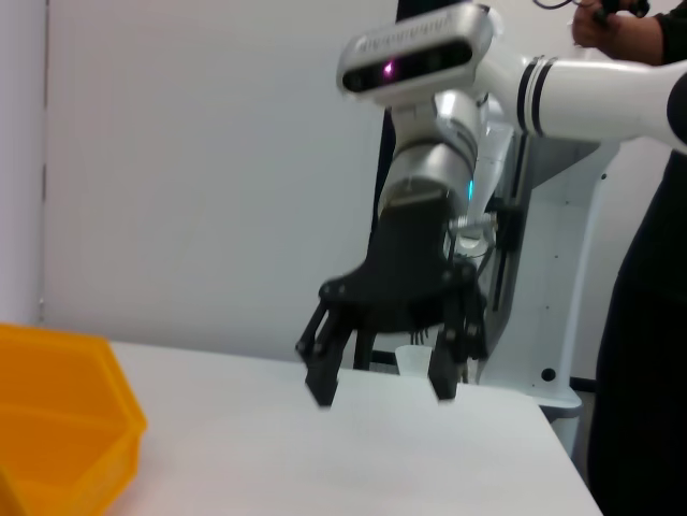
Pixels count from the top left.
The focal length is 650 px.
Can you tell how far the point at (172, 106) is from the camera in millimetres? Roughly is fine. Answer: 760
Estimate depth: the point at (527, 416). Give it in millimetres. Roughly is fine. Answer: 699
camera-to-point at (207, 206) minus camera-to-point at (434, 460) in millimetres? Roughly is fine. Answer: 195
